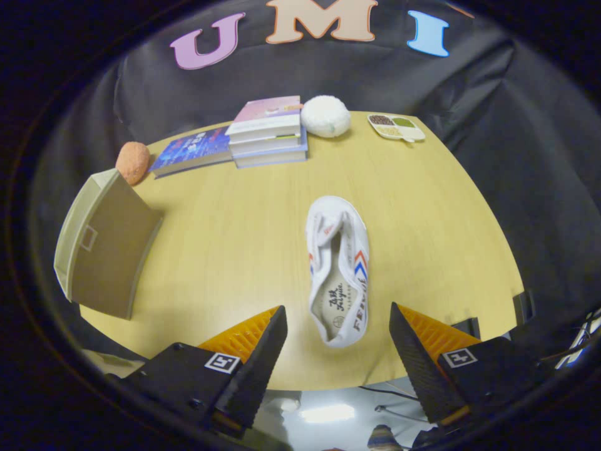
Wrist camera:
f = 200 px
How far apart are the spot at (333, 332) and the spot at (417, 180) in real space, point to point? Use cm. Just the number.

39.5

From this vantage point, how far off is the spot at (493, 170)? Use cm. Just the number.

59.6

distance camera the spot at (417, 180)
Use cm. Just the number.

39.9

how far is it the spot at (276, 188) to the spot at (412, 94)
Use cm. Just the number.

70.0

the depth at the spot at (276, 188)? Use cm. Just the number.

40.7

